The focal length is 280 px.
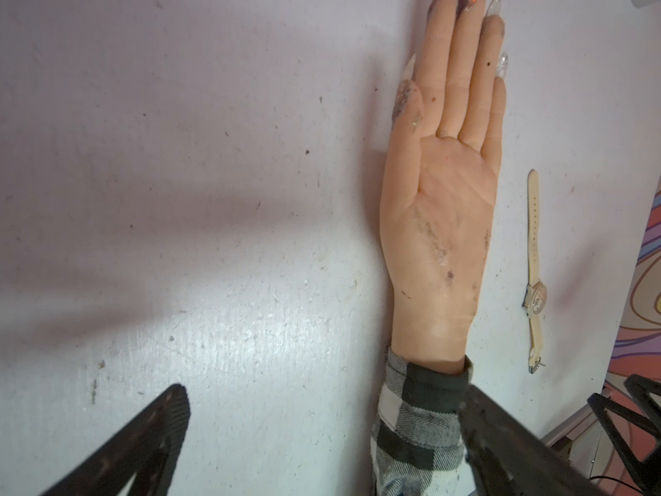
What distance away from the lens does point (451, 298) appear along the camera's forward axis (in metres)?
0.159

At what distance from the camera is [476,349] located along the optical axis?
10.39 inches

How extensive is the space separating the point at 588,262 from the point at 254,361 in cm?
44.4

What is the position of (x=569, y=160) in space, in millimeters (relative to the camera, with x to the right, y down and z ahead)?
(242, -84, 292)

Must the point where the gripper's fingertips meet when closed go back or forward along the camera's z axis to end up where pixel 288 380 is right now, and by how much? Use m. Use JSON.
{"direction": "forward", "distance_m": 0.062}

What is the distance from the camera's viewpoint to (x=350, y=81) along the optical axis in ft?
0.463

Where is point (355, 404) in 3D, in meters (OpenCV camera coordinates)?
(0.017, 0.099, 0.191)

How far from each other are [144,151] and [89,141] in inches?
0.64

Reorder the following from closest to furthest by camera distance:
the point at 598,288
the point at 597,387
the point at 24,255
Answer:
the point at 24,255
the point at 598,288
the point at 597,387

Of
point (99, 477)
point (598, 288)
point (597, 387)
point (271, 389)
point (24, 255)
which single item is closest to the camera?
point (99, 477)

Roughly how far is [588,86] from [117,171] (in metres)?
0.403

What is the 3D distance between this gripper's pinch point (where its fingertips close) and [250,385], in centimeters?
6.5

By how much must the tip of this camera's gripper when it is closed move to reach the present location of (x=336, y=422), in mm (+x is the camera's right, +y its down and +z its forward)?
(8, 58, 89)

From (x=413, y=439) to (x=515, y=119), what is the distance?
23.2cm

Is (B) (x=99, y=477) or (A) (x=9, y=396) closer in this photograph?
(B) (x=99, y=477)

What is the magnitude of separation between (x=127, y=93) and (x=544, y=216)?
0.345 metres

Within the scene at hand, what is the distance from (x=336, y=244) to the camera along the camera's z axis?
0.156 metres

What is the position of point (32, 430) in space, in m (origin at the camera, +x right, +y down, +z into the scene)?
(-0.112, 0.064, 0.099)

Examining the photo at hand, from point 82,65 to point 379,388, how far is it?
22.3 cm

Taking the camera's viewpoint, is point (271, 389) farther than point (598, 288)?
No

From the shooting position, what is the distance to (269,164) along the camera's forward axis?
0.127 meters

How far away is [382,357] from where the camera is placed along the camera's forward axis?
7.75 inches

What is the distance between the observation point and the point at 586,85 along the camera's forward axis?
0.283 m

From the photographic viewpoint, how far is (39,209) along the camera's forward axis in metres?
0.089

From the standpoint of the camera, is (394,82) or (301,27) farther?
(394,82)

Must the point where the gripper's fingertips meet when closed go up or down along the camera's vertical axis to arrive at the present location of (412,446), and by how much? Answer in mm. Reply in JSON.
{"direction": "down", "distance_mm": 56}

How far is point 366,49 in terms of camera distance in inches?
5.61
